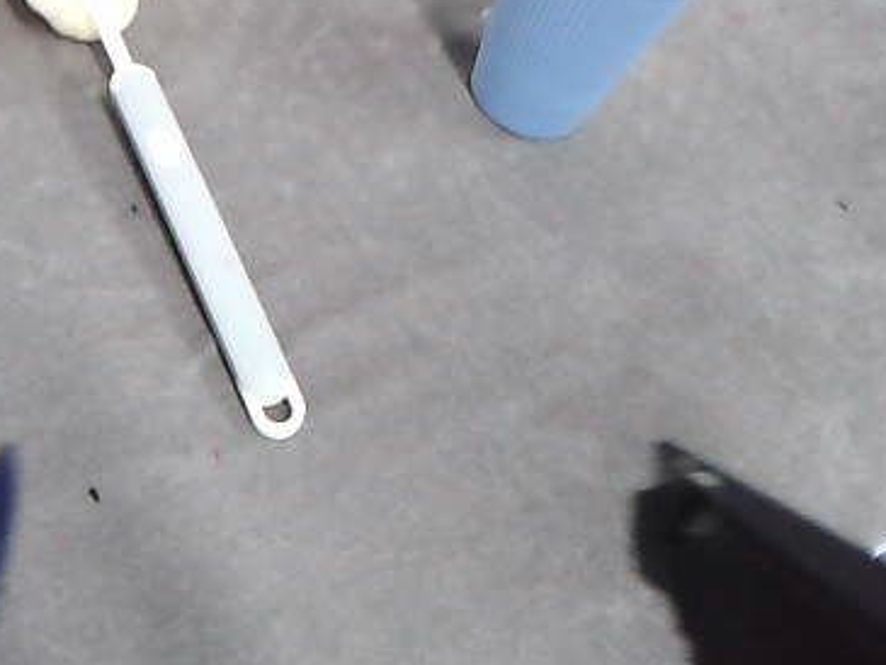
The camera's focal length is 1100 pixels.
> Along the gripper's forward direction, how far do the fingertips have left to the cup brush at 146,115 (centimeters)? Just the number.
30.5
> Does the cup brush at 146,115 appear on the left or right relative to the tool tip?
left
